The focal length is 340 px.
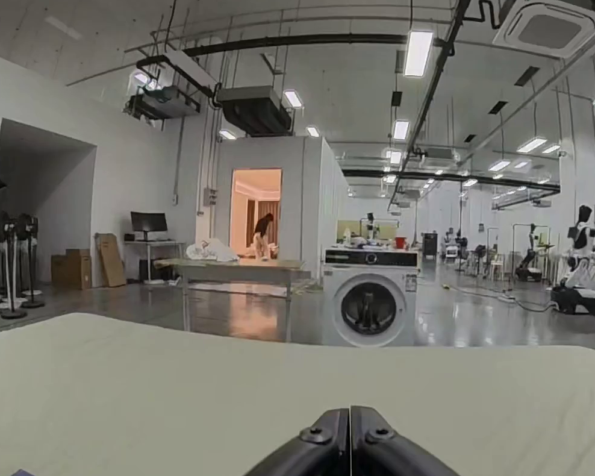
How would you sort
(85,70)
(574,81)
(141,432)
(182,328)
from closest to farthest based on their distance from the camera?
(141,432) → (182,328) → (574,81) → (85,70)

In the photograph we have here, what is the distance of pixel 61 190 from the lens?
5.241 meters

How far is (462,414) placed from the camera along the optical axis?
1.791 feet

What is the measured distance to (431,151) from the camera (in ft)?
25.568

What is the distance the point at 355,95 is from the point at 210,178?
14.916 feet

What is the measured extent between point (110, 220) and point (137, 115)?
223.0 cm

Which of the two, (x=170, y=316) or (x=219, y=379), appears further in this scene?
(x=170, y=316)

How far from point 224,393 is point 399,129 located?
7.752 m

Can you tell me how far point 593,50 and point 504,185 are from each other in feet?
13.616

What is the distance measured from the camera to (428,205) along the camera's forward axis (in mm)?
7730

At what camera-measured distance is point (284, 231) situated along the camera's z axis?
7.179 metres

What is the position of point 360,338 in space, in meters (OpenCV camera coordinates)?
(0.389, 0.638, 2.071)

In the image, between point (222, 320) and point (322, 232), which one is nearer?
point (222, 320)

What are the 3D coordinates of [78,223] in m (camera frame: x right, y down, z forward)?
(-3.720, -0.302, 5.115)

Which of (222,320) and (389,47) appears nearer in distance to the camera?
(222,320)

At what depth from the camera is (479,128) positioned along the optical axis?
29.065ft

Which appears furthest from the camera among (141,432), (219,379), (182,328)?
(182,328)

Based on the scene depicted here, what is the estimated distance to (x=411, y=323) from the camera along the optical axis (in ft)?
6.567

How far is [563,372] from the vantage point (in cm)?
67.2

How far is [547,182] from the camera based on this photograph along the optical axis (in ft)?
23.423

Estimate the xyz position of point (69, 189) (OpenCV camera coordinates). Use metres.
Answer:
(-4.006, -0.887, 5.188)

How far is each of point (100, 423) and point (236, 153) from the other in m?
7.315

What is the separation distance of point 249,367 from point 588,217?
4.963 m
